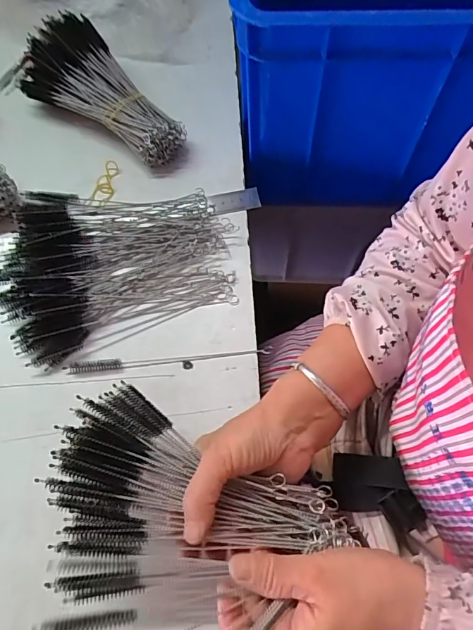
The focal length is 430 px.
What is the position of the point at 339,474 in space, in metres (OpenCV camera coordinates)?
(0.085, 0.133, 0.359)

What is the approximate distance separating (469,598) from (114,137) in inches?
20.57

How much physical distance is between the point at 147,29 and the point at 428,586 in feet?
2.13

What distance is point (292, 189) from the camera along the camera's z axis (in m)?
0.53

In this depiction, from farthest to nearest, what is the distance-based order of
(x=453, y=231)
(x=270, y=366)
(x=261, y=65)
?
(x=270, y=366) > (x=261, y=65) > (x=453, y=231)

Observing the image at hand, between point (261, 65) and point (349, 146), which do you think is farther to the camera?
point (349, 146)

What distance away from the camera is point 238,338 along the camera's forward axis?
0.42 meters

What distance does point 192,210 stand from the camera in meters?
0.47

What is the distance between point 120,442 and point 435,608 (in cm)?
22.1

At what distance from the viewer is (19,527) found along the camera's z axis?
36.4cm

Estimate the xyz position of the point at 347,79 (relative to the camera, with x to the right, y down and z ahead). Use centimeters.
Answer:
(10.1, -21.6, 39.7)

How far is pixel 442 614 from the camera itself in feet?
0.78

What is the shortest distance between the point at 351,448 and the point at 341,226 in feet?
1.13

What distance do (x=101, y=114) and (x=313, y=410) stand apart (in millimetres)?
402

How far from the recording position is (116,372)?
1.344ft

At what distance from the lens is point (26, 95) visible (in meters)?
0.53

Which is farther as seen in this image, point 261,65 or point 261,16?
point 261,65

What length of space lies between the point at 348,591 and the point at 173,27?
25.56 inches

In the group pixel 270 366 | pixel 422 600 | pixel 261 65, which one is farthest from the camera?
pixel 270 366

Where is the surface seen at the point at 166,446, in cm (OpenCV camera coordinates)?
(-5.3, 9.9, 32.4)

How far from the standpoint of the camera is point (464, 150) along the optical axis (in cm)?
28.7

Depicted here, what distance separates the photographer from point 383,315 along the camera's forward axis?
32.1 centimetres
